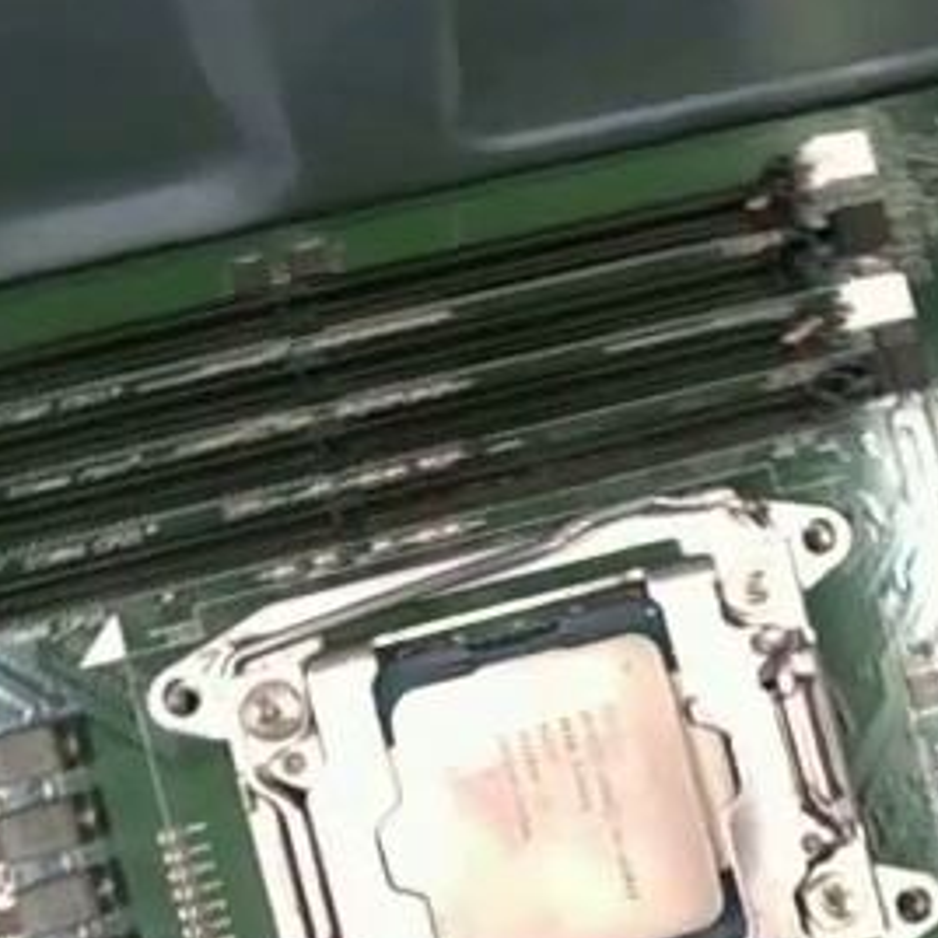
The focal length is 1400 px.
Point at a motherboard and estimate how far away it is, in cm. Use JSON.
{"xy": [187, 747], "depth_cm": 19.5}
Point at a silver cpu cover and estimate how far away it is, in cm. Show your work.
Position in the image: (544, 771)
Edge pixels: (264, 882), (833, 733)
Size in pixels = √((833 - 264)² + (882 - 733)²) = 588 px
Actual size ≈ 8.2 cm
Depth = focal length × actual size / size in pixels = 1400 × 8.2 / 588 = 19.5 cm
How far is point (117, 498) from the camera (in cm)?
19.4
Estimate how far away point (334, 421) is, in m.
0.196
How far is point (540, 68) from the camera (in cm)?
17.6
